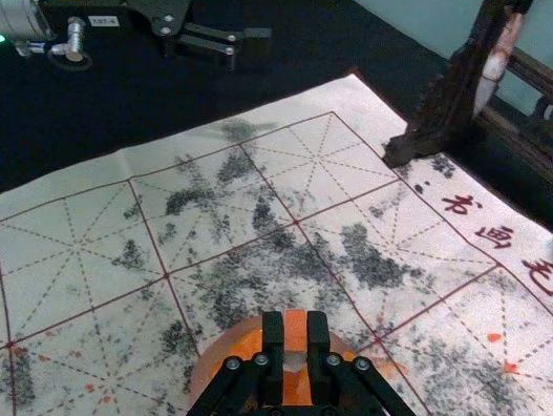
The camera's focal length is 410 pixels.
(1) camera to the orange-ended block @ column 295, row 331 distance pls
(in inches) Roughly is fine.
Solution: 6
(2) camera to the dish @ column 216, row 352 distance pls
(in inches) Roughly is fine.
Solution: 9
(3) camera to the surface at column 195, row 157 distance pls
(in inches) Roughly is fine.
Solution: 14
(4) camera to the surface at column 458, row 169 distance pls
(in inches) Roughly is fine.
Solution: 13
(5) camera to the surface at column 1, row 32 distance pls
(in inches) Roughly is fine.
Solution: 10
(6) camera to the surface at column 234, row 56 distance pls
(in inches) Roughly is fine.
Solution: 10
